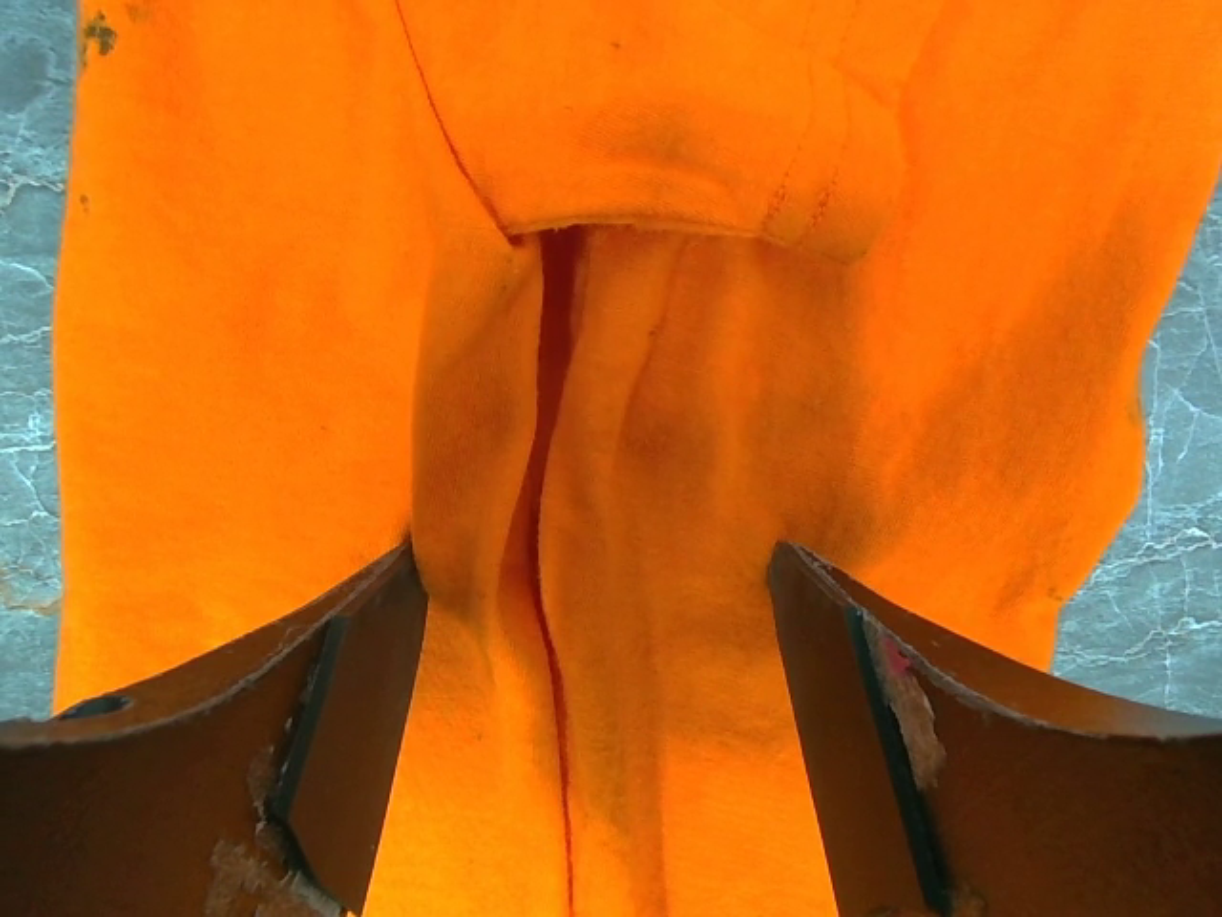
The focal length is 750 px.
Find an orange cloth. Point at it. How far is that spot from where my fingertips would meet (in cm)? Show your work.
Where the fingertips would meet: pixel (597, 564), depth ≈ 14.9 cm
Orange cloth: pixel (625, 295), depth ≈ 13.2 cm
Forward = object depth - fingertip depth = 13.2 - 14.9 = -1.7 cm
Right of the fingertips ≈ 0.5 cm
Down from the fingertips ≈ -5.0 cm
Total distance = √(forward² + right² + down²) = √((-1.7)² + 0.5² + (-5.0)²) = 5.3 cm
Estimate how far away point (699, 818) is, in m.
0.16
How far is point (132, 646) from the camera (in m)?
0.14
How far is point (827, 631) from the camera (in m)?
0.11
